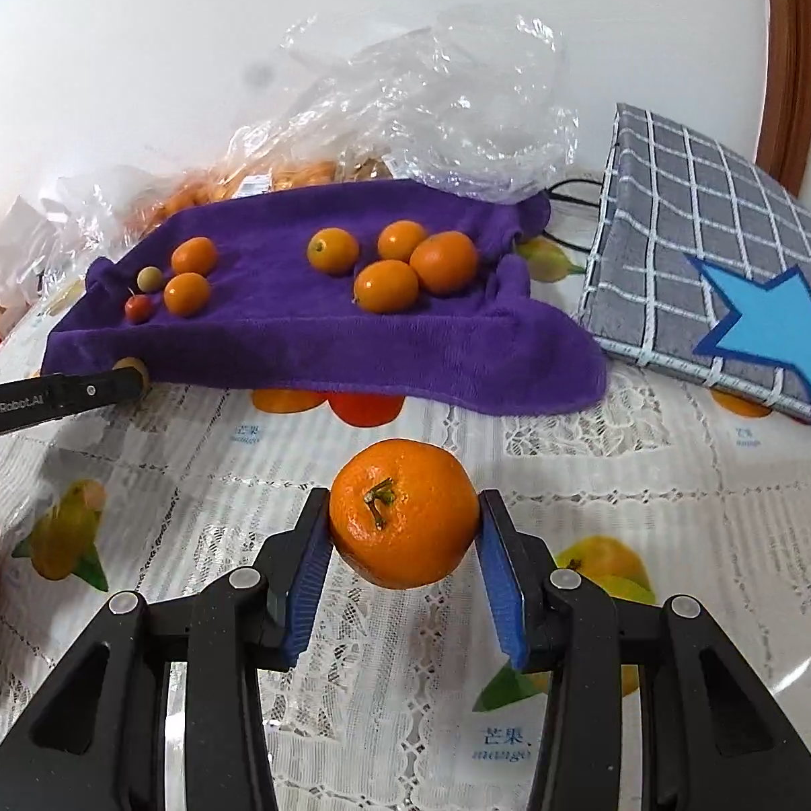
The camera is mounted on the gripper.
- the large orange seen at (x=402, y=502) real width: 4 cm
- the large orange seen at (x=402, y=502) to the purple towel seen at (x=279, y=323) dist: 12 cm
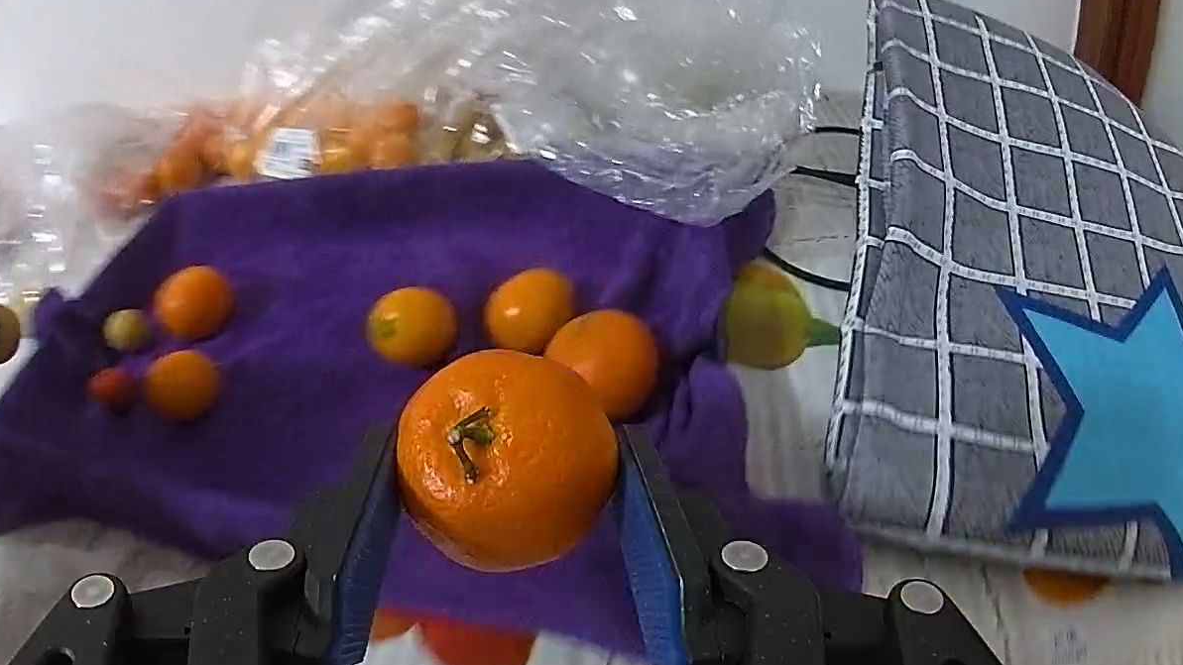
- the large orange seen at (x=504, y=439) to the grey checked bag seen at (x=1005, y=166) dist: 28 cm
